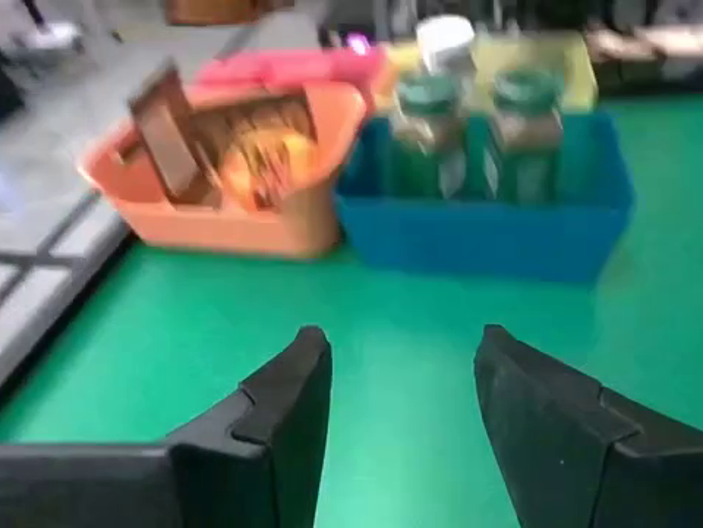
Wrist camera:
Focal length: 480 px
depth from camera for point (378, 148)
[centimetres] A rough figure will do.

40cm.

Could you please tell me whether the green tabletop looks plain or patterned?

Plain, with no pattern

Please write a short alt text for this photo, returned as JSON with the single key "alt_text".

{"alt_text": "Blurry view past two dark gripper fingers of an orange bin and a blue bin holding items on a green tabletop"}

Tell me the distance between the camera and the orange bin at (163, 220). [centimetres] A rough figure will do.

38cm from the camera.

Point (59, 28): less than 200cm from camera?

no

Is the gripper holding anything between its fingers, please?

No, it's empty.

